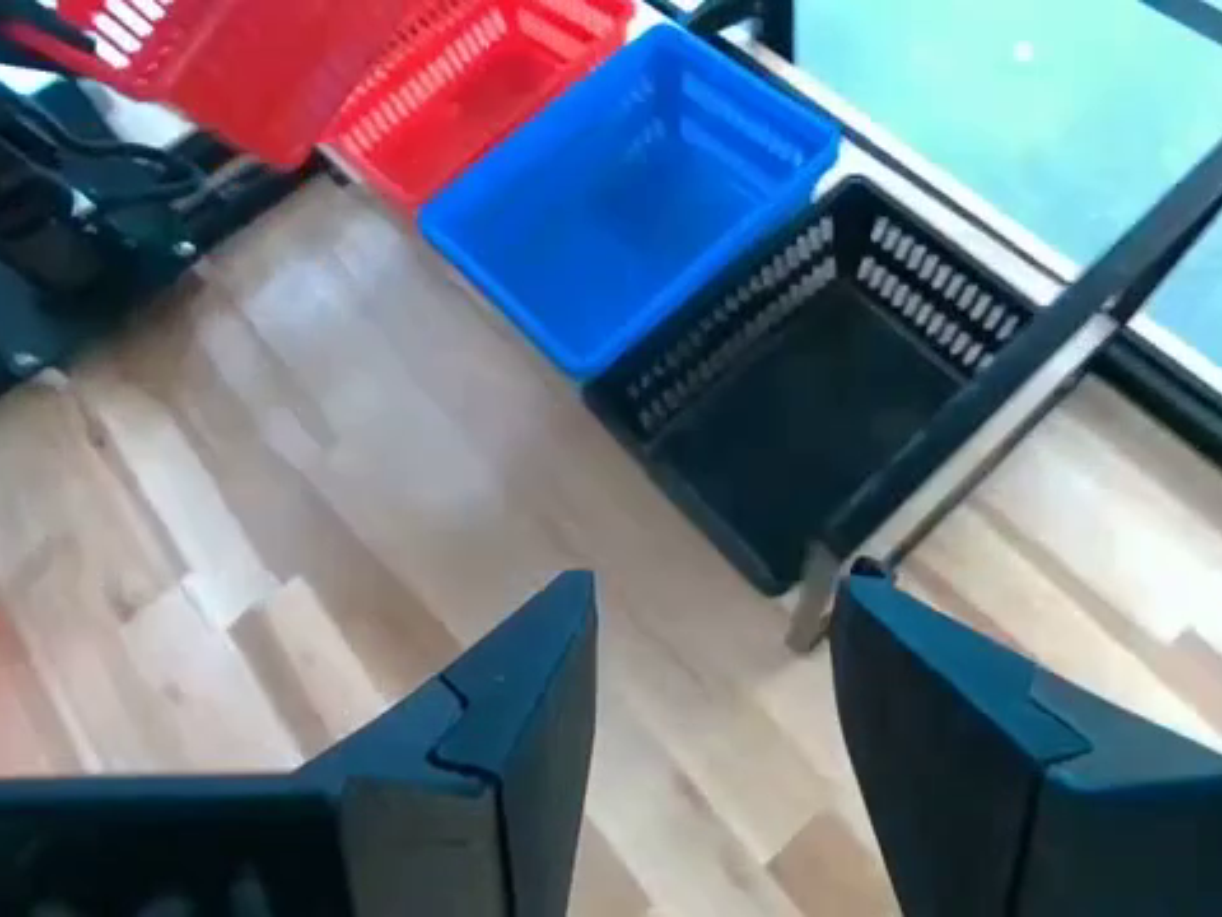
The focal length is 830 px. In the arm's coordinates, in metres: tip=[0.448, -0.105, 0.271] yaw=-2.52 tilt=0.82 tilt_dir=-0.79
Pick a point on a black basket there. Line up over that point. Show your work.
Black basket there: pixel (793, 378)
Where the gripper would land: (773, 776)
Error right in the picture ~ 0.020 m
Error up in the picture ~ 0.167 m
Picture right, in the arm's axes = (cos(yaw), sin(yaw)) = (cos(-2.52), sin(-2.52)) = (-0.813, -0.582)
Picture up, in the arm's axes = (-sin(yaw), cos(yaw)) = (0.582, -0.813)
Move = error right * picture right + error up * picture up = 0.020 * (-0.813, -0.582) + 0.167 * (0.582, -0.813) = (0.081, -0.147) m
Goal = tip + move = (0.448, -0.105) + (0.081, -0.147) = (0.529, -0.252) m
Length of the move = sqrt(0.081**2 + (-0.147)**2) = 0.168 m
Lined up before moving (within 0.02 m)? 0.168 >= 0.02, so no
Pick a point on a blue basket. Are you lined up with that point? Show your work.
Blue basket: pixel (673, 156)
Where the gripper would land: (773, 776)
Error right in the picture ~ -0.031 m
Error up in the picture ~ 0.295 m
Picture right, in the arm's axes = (cos(yaw), sin(yaw)) = (cos(-2.52), sin(-2.52)) = (-0.813, -0.582)
Picture up, in the arm's axes = (-sin(yaw), cos(yaw)) = (0.582, -0.813)
Move = error right * picture right + error up * picture up = -0.031 * (-0.813, -0.582) + 0.295 * (0.582, -0.813) = (0.197, -0.222) m
Goal = tip + move = (0.448, -0.105) + (0.197, -0.222) = (0.645, -0.327) m
Length of the move = sqrt(0.197**2 + (-0.222)**2) = 0.297 m
Lined up (within 0.02 m)? 0.297 >= 0.02, so no
